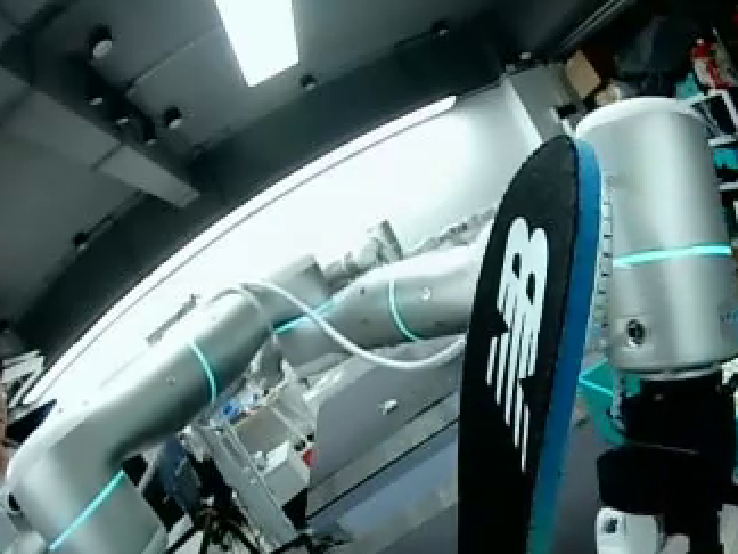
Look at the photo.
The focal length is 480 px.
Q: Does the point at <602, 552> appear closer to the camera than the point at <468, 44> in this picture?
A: yep
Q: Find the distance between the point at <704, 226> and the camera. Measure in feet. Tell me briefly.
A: 0.8 feet.
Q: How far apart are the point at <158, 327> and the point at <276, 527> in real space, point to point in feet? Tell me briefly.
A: I'd say 3.6 feet.
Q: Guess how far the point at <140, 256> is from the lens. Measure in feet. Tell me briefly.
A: 15.9 feet, roughly.
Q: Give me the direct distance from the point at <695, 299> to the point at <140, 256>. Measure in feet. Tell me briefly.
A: Roughly 17.6 feet in a straight line.
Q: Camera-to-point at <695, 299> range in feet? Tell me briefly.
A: 0.8 feet.
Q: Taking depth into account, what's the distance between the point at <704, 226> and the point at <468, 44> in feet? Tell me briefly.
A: 17.4 feet
